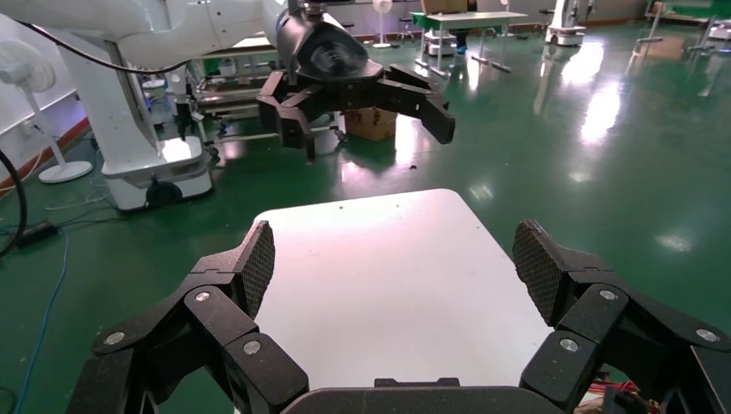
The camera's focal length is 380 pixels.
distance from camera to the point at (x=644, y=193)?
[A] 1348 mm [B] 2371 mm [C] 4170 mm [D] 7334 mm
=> B
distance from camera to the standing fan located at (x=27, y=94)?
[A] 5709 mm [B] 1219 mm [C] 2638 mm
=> C
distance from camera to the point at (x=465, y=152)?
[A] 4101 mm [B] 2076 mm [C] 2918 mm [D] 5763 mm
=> C
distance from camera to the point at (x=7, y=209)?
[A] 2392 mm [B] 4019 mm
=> A
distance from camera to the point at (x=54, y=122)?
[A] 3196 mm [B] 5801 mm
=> A
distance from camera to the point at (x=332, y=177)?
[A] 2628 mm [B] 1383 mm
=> A
